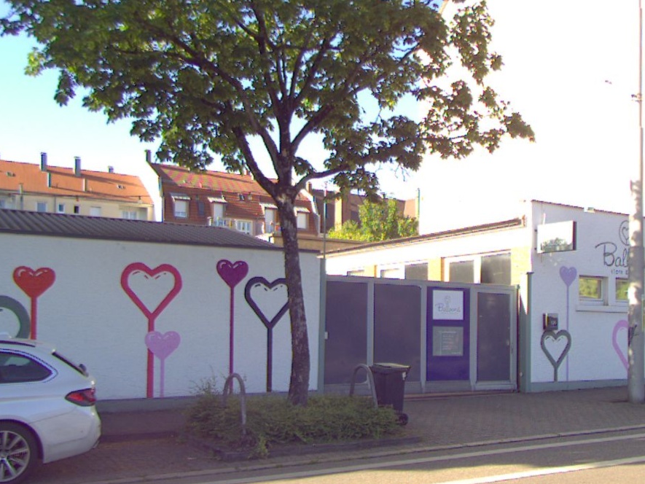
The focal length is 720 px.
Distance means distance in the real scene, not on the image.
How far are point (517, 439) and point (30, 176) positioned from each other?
219ft

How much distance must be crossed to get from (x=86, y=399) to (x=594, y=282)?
1395 centimetres

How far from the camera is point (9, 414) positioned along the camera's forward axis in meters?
7.12

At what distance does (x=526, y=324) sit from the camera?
643 inches

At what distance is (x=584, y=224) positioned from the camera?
57.7 ft

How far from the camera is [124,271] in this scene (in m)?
11.6

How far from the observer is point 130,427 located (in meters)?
9.74

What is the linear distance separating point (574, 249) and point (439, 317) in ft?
14.1

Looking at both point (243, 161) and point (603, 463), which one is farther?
point (243, 161)

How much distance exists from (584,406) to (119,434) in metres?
8.72

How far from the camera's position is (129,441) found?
9.39 m

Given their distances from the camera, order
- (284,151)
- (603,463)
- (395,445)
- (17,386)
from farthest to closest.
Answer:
(284,151)
(395,445)
(603,463)
(17,386)

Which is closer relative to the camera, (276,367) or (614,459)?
(614,459)

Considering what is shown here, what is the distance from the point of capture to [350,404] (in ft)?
33.3

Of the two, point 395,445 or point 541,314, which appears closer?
point 395,445

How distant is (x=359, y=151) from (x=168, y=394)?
4.98m

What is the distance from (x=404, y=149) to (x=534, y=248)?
710 centimetres

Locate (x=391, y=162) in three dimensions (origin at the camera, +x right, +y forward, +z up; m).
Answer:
(1.10, 11.63, 1.19)

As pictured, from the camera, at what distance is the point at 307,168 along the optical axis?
34.7 feet

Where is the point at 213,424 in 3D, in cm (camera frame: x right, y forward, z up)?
(-143, 923, -230)

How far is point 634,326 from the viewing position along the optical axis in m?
15.2

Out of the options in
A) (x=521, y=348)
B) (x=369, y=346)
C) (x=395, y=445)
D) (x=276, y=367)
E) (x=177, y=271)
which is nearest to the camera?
(x=395, y=445)

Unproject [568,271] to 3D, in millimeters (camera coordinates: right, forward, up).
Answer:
(5852, 17161, -693)
